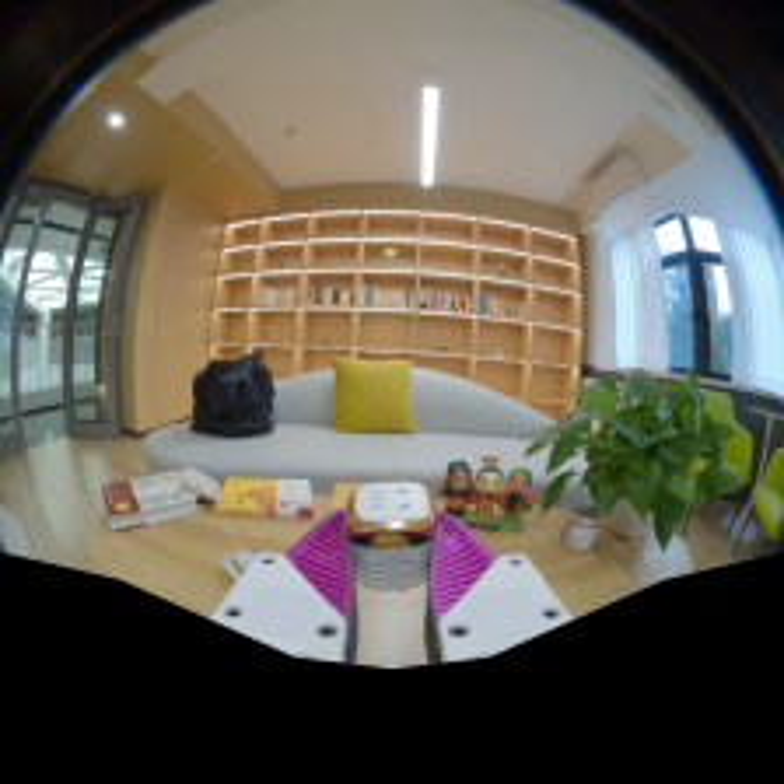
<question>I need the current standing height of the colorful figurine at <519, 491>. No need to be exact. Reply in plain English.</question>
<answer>In this pose, the height of the colorful figurine at <519, 491> is 11 centimeters.</answer>
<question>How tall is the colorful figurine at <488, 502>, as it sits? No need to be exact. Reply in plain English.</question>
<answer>The colorful figurine at <488, 502> stands 12 centimeters high.</answer>
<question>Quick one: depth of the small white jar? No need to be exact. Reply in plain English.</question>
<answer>In this image, the depth of the small white jar is roughly 42 centimeters.</answer>
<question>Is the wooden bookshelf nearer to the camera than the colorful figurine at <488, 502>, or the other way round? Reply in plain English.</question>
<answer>Looking at the colorful figurine at <488, 502> and the wooden bookshelf, what sits nearer the lens is the colorful figurine.</answer>
